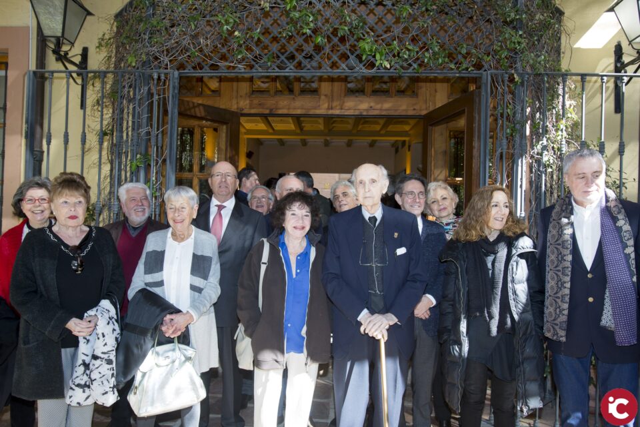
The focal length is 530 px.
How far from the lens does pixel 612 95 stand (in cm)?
553

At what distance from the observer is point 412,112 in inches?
256

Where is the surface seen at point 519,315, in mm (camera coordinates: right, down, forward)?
(1119, 570, 2977)

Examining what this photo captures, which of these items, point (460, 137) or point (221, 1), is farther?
point (460, 137)

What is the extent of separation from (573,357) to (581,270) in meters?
0.48

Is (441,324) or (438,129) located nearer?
(441,324)

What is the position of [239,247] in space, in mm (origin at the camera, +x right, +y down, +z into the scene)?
(-562, 238, 3684)

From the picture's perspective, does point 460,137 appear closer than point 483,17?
No

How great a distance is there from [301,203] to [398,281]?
0.73 metres

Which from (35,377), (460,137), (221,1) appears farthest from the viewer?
(460,137)

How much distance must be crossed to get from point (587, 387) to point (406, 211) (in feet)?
4.61

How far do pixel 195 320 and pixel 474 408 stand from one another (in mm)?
1674

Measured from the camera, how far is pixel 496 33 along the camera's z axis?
466 centimetres

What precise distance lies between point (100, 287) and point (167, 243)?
45 cm

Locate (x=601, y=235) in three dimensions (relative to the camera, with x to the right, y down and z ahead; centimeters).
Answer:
(154, 12, 290)

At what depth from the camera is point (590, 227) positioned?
296cm

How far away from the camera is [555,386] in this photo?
12.9 feet

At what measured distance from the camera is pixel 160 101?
16.4ft

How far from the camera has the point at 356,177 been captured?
123 inches

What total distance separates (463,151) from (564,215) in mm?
2521

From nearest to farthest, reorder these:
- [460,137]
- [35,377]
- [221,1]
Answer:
1. [35,377]
2. [221,1]
3. [460,137]

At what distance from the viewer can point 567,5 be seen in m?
5.54

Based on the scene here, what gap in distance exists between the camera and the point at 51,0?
180 inches
